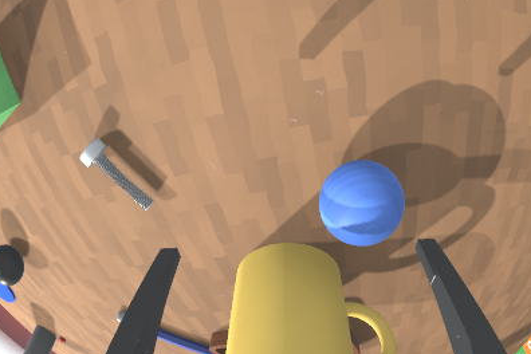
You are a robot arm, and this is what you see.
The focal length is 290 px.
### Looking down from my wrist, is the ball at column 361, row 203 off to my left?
no

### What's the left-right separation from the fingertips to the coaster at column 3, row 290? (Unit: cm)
Just about 40 cm to the left.

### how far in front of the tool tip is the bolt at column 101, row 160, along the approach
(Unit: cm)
About 4 cm.

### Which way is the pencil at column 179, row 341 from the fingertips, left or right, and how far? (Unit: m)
From here, 0.12 m to the left.

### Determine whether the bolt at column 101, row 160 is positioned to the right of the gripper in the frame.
no

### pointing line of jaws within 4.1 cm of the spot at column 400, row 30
no

